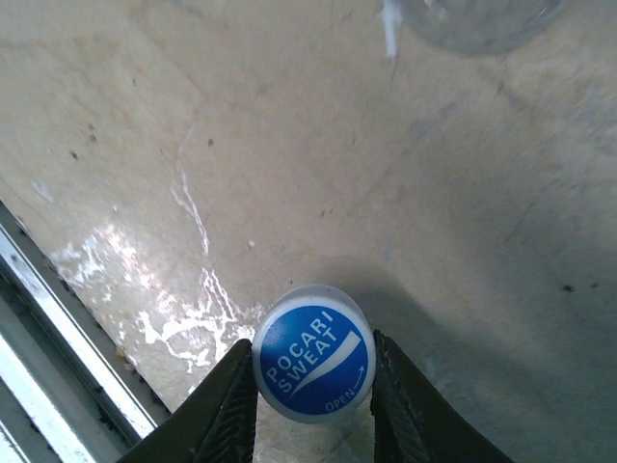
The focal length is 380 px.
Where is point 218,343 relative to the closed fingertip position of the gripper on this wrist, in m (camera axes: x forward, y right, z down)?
(0.030, -0.032, 0.006)

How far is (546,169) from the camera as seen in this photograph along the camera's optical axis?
127 mm

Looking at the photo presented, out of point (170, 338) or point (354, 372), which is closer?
point (354, 372)

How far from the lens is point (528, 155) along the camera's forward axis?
12.8cm

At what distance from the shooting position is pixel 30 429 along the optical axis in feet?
0.42

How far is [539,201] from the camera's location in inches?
4.95

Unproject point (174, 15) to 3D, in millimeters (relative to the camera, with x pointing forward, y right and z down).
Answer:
(141, -50, -80)

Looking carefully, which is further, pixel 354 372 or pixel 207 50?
pixel 207 50

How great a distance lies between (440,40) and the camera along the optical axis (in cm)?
13.5

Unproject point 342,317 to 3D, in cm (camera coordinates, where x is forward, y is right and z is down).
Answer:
(8.6, 0.8, 2.0)

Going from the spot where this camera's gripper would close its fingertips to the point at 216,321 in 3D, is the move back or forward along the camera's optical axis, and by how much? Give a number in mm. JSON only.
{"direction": "forward", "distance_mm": 31}

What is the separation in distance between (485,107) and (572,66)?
3.4cm

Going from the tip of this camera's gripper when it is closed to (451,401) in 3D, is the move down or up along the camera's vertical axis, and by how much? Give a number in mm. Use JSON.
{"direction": "down", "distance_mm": 22}

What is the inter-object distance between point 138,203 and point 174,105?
0.04m

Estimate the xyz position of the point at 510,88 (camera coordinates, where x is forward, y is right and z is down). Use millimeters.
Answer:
(131, 71, -49)

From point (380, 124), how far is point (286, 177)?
3.7 cm

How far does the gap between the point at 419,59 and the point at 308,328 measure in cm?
10.4

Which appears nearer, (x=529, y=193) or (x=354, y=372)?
(x=354, y=372)

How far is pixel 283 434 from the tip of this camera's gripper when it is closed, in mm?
43

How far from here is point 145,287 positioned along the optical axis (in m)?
0.13

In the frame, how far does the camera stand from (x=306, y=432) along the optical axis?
0.12 m

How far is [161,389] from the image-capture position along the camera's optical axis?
0.12m

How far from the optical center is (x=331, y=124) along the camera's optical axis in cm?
13.3

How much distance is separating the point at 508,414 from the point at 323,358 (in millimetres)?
74

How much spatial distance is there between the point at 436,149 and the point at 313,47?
5.7 centimetres
